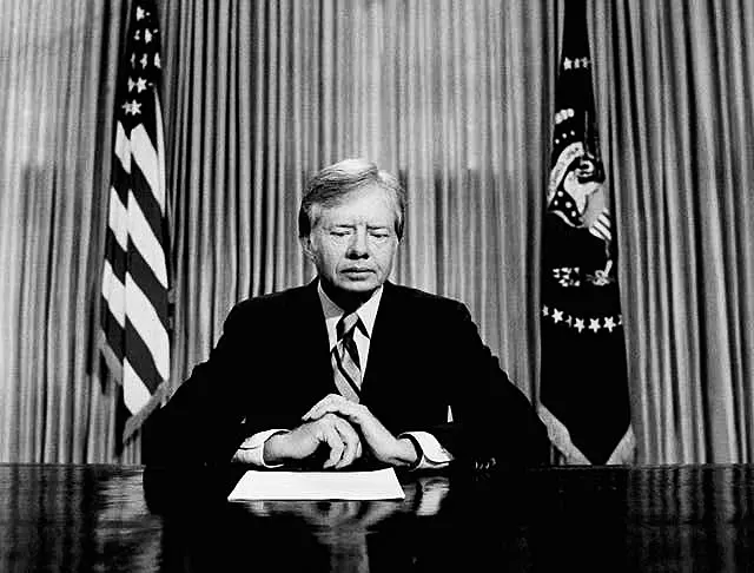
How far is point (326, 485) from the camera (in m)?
1.11
